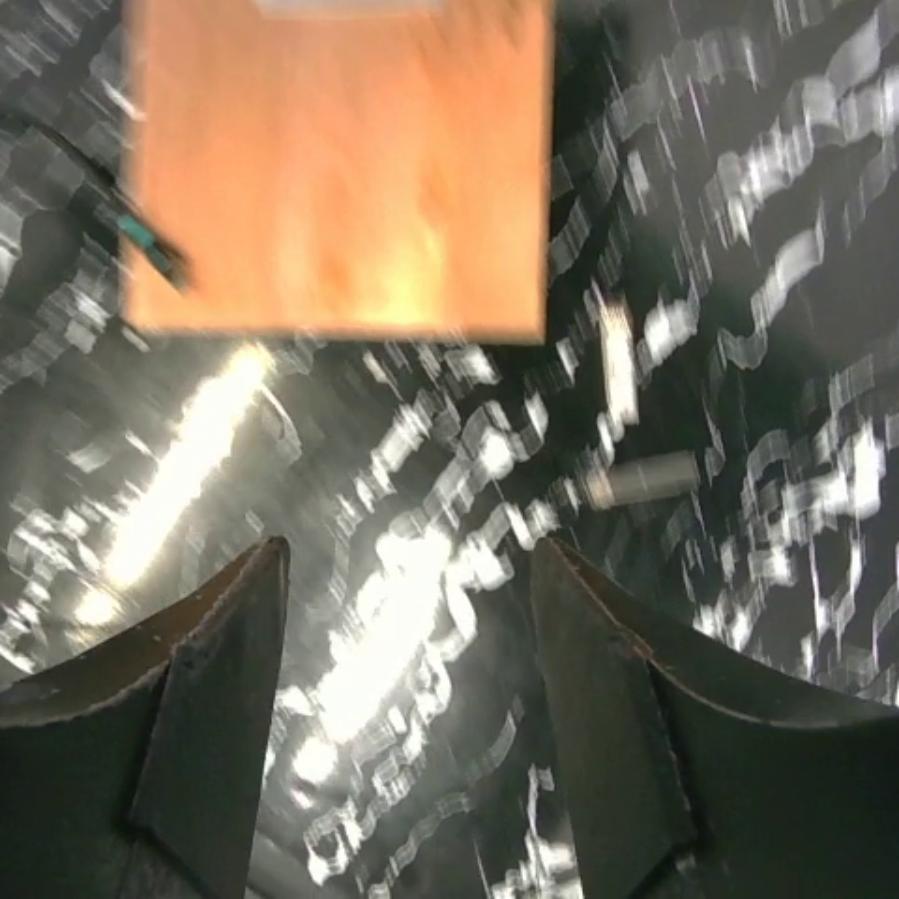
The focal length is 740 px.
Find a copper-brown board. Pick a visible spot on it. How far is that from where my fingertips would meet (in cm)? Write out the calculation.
Where the fingertips would meet: pixel (408, 553), depth: about 14.9 cm
Copper-brown board: pixel (341, 169), depth: about 38.3 cm
Forward = object depth - fingertip depth = 38.3 - 14.9 = 23.4 cm
Right of the fingertips: about -3.8 cm
Down from the fingertips: about -17.0 cm
Straight-line distance = sqrt(forward^2 + right^2 + down^2) = sqrt(23.4^2 + (-3.8)^2 + (-17.0)^2) = 29.2 cm
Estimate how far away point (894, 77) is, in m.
0.370
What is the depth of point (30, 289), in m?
0.413
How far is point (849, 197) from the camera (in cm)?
37.4
